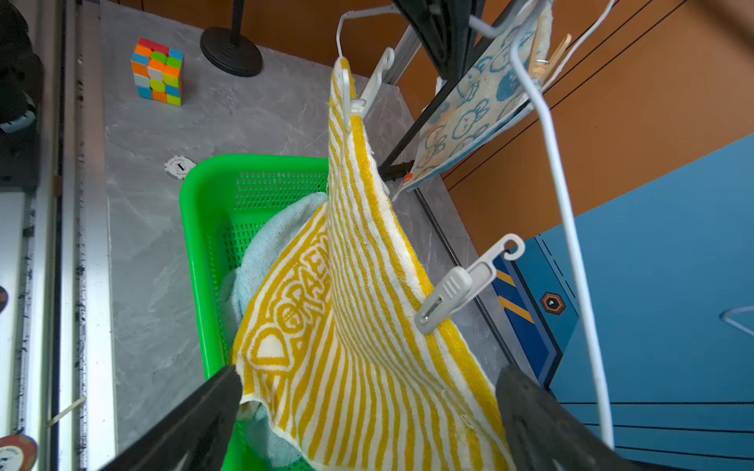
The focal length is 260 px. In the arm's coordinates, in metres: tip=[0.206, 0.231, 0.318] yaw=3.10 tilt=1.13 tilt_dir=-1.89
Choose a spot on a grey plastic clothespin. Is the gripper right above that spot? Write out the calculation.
Grey plastic clothespin: at (453, 294)
Going straight down, the gripper lands at: (256, 403)
Error right in the picture ≈ 0.060 m
Error up in the picture ≈ 0.047 m
Picture right, in the arm's axes = (cos(yaw), sin(yaw)) = (cos(3.10), sin(3.10)) = (-0.999, 0.042)
Picture up, in the arm's axes = (-sin(yaw), cos(yaw)) = (-0.042, -0.999)
Move = error right * picture right + error up * picture up = 0.060 * (-0.999, 0.042) + 0.047 * (-0.042, -0.999) = (-0.062, -0.044) m
Goal = tip + move = (0.206, 0.231) + (-0.062, -0.044) = (0.144, 0.187) m
Distance to move = sqrt((-0.062)^2 + (-0.044)^2) = 0.076 m
Lined up (within 0.02 m)? 0.076 >= 0.02, so no
